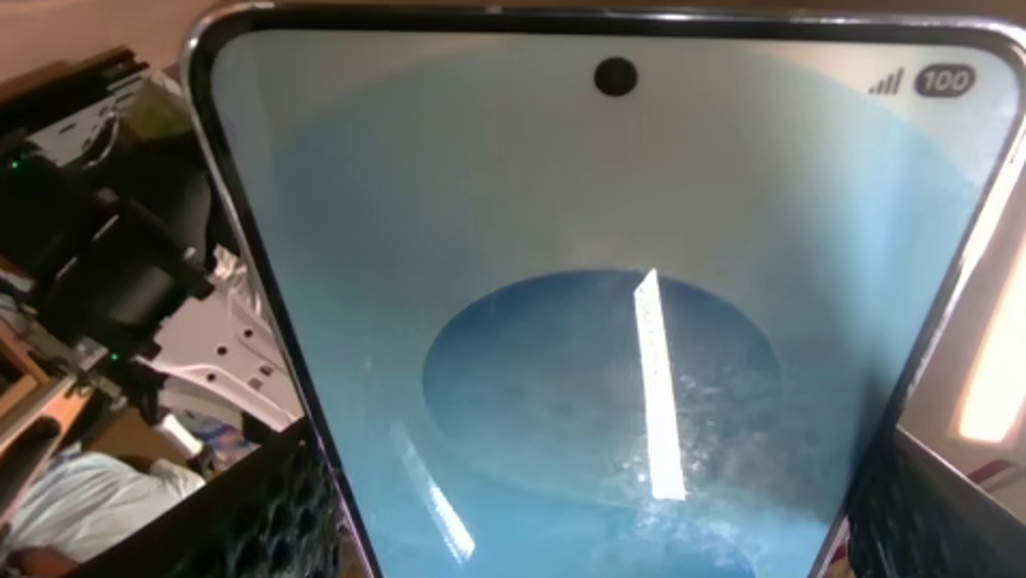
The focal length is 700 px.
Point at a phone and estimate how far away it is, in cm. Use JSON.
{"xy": [612, 200], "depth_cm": 6.7}
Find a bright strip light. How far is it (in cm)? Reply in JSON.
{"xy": [1022, 323], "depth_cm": 254.4}
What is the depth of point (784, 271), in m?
0.072
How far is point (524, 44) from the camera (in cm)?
5.9
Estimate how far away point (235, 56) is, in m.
0.059
